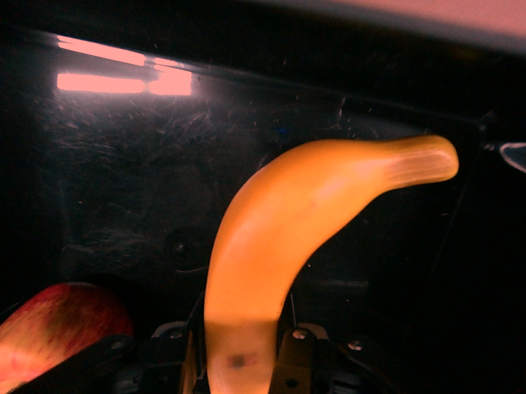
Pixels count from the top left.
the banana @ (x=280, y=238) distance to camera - 112 millimeters
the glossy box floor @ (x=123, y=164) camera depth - 185 millimeters
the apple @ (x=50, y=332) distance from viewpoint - 155 millimeters
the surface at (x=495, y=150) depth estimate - 160 millimeters
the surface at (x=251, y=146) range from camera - 175 millimeters
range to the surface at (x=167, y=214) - 191 millimeters
